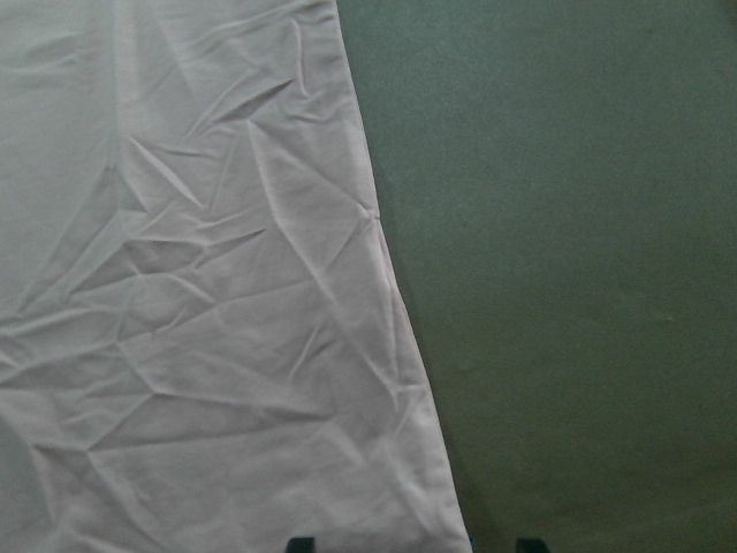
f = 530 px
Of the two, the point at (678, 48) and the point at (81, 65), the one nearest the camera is the point at (678, 48).
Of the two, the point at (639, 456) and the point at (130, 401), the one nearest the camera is the point at (639, 456).
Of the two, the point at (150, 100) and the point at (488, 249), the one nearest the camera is the point at (488, 249).
